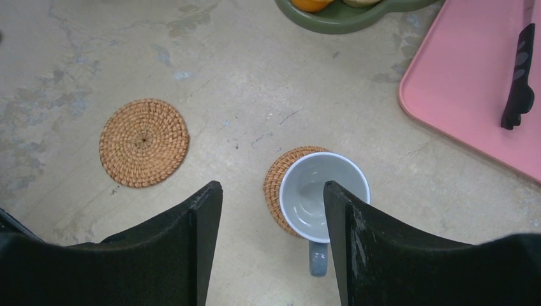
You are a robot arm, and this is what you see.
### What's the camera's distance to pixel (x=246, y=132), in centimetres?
approximately 32.4 centimetres

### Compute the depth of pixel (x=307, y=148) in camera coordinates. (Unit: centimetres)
approximately 31.3 centimetres

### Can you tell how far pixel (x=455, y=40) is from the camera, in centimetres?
approximately 33.1 centimetres

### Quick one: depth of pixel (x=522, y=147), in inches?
approximately 11.8 inches

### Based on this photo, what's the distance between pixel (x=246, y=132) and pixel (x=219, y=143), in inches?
approximately 1.4 inches

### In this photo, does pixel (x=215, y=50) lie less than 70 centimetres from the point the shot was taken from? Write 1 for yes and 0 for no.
1

